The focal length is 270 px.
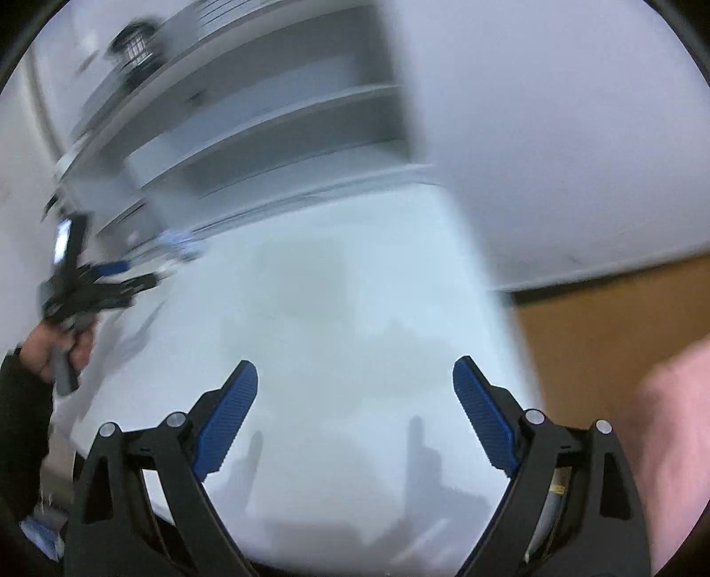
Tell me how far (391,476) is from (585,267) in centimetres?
103.5

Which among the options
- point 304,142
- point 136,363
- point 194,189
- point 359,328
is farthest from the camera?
point 194,189

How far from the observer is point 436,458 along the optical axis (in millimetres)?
127

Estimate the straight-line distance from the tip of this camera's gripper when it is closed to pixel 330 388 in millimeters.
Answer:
56

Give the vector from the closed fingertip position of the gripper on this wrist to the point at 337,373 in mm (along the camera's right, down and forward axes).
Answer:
(-14, 19, 51)

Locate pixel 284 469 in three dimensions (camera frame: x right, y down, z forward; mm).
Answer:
(-45, 112, 141)

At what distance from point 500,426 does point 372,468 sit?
0.311ft

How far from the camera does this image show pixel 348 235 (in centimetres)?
28.2

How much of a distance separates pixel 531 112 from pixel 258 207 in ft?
1.937

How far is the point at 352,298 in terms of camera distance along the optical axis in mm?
222

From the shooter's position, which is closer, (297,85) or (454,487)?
(454,487)

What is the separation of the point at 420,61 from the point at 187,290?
0.540 m

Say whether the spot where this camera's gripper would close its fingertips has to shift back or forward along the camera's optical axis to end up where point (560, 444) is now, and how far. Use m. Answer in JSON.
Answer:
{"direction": "back", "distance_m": 0.077}

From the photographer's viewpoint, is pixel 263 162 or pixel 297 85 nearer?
pixel 297 85

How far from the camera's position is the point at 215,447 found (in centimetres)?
6.9

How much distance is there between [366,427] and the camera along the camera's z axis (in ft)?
0.494

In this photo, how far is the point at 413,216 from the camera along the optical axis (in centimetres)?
27.5

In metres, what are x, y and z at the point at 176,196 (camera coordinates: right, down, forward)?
(-0.391, -0.208, 0.475)

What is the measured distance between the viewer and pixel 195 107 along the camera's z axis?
387 mm

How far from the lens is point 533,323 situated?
81.8cm

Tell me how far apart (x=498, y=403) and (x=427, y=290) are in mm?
138

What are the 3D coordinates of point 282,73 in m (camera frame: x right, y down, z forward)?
(-0.134, -0.393, 0.361)

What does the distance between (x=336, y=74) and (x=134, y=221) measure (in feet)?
1.668

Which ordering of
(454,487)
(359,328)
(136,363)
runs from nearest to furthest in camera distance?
(454,487) < (359,328) < (136,363)

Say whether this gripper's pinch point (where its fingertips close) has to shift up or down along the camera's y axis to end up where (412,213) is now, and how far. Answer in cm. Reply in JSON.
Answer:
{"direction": "up", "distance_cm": 12.0}

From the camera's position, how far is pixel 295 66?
0.353 meters

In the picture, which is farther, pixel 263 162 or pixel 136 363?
pixel 263 162
